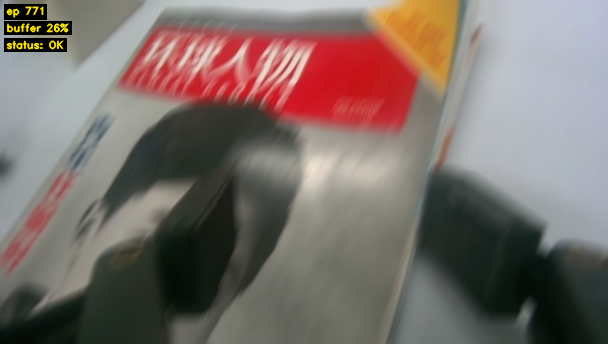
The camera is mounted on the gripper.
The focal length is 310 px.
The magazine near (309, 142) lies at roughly 12.7 centimeters from the camera.
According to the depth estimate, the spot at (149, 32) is 23.0 centimeters from the camera.
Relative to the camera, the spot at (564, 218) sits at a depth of 9.5 centimeters.
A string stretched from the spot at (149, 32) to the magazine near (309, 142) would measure 18.1 centimeters.
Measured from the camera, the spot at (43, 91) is 25.0 centimeters away.
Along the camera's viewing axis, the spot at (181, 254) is 6.8 centimeters out.
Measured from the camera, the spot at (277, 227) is 11.9 centimeters away.
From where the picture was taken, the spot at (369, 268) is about 10.7 centimeters away.
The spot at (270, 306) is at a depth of 11.3 centimeters.
